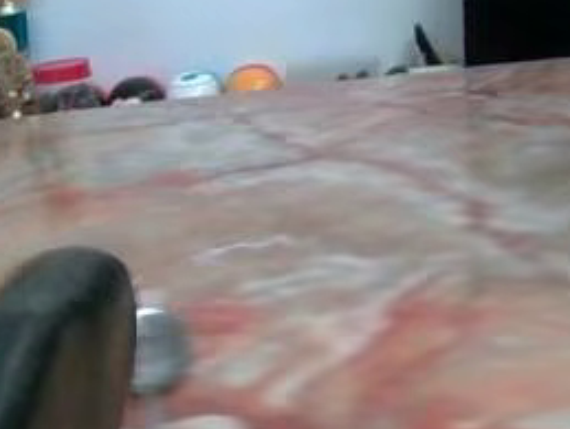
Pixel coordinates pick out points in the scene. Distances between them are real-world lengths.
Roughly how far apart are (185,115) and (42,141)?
147mm

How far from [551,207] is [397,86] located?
420 millimetres

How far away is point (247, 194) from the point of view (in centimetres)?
65.7

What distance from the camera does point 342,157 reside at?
725mm

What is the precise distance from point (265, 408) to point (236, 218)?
0.251 metres

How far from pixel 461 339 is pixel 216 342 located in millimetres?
117

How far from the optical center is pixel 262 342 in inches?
16.72

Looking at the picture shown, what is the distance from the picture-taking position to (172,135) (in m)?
0.860

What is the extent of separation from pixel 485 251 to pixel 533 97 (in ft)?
1.267

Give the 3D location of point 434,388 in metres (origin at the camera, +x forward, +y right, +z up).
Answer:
(0.368, 0.062, -0.073)

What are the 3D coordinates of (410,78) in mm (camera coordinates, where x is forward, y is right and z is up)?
(984, 136, 146)

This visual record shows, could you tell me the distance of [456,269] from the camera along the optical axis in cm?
48.2

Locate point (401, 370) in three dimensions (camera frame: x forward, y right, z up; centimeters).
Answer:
(38.5, 5.1, -6.9)

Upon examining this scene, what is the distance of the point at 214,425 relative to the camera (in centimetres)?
35.9

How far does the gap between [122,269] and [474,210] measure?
0.492 meters

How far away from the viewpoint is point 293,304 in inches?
18.19

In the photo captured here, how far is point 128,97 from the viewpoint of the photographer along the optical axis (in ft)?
5.051

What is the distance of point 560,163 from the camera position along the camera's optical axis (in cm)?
64.0
